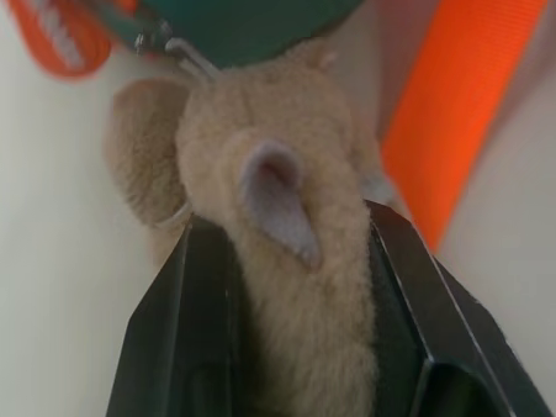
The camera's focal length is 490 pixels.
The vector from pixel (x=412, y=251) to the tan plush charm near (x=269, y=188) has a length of 2 cm.
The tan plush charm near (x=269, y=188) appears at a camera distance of 7 cm.
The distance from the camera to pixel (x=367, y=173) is 9 cm.
